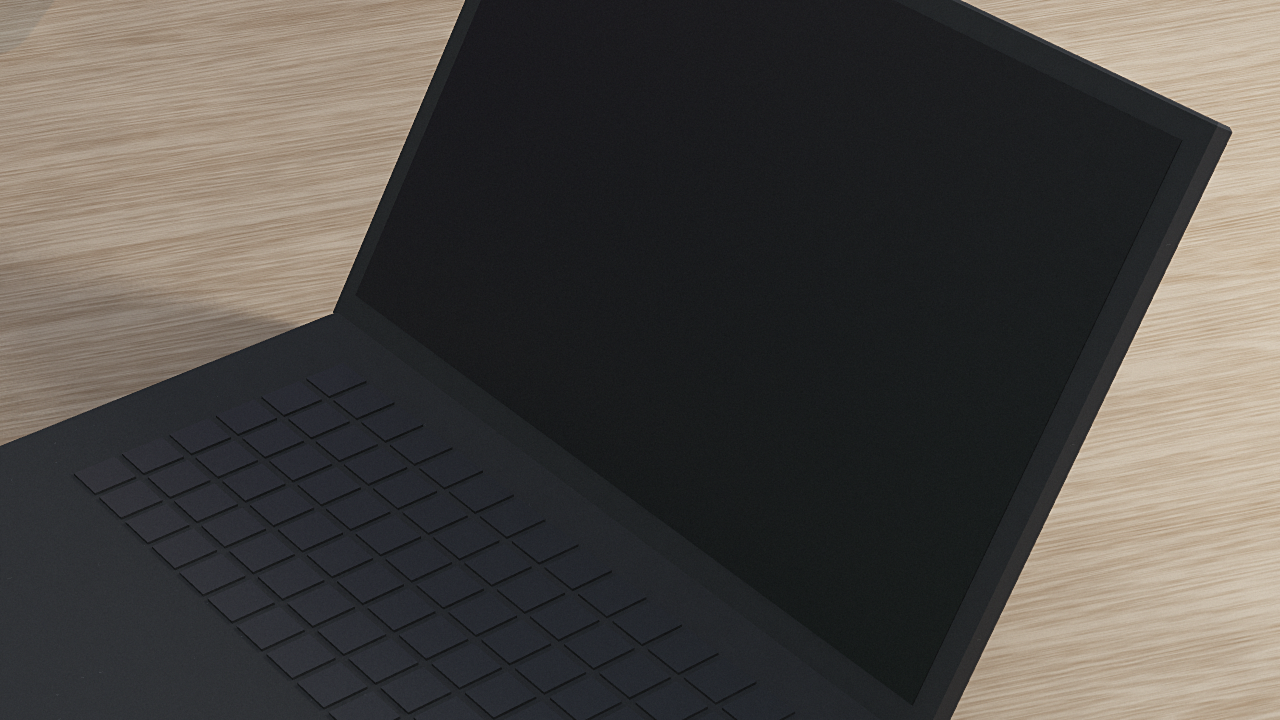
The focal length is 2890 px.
> How far from the camera would you say the point at [743, 227] is in cm? Digits only.
95.7
> Find the distance between the laptop seen at [632, 388] and the camera. Answer in cm. Digits only.
98.0
> checking depth order, the point at [1022, 20] or the point at [473, 453] nearer the camera?
point at [473, 453]
> nearer the camera? the point at [1175, 291] or the point at [423, 79]
point at [1175, 291]
> The point at [10, 290] — depth in cm? Digits only.
114.9
